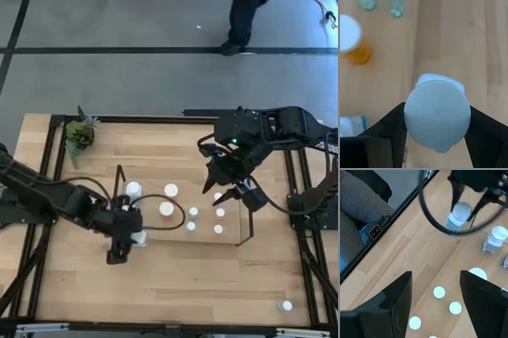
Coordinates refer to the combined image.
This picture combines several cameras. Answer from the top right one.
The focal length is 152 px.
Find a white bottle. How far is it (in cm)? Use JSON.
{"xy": [436, 117], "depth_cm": 8.7}
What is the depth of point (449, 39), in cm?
30.1
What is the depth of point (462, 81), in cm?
29.1
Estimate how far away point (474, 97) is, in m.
0.288
